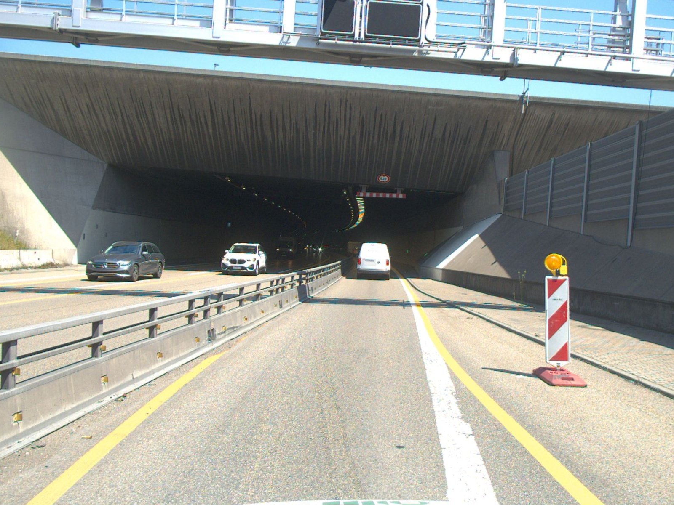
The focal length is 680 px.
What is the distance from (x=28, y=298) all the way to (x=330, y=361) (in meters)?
11.9

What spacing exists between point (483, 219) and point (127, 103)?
20.4 meters

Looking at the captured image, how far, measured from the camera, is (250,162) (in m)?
39.6

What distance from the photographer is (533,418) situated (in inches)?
259

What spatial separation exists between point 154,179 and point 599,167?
32.3 meters

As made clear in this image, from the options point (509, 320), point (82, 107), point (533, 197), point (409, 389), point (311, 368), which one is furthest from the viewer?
point (82, 107)

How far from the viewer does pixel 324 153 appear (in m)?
38.6

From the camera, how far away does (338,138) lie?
123 feet

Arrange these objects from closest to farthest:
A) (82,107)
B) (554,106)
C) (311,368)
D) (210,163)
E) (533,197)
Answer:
(311,368) < (533,197) < (554,106) < (82,107) < (210,163)

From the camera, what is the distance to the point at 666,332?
15.3 metres

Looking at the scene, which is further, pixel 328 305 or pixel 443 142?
pixel 443 142

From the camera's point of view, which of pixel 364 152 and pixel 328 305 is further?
pixel 364 152

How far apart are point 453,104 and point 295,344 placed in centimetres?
2613

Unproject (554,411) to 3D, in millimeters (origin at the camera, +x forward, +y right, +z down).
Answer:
(6921, 2209, 1544)

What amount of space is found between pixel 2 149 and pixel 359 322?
94.4 feet

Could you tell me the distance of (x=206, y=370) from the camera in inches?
341

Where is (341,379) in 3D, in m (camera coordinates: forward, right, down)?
(8.27, 0.05, 1.48)

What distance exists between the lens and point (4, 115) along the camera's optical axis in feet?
121

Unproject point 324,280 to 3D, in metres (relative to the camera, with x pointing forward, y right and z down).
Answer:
(26.90, -0.48, 1.04)

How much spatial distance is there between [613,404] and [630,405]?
0.57ft

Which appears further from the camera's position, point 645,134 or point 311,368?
point 645,134

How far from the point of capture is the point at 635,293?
55.7 feet

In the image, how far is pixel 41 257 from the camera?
1306 inches
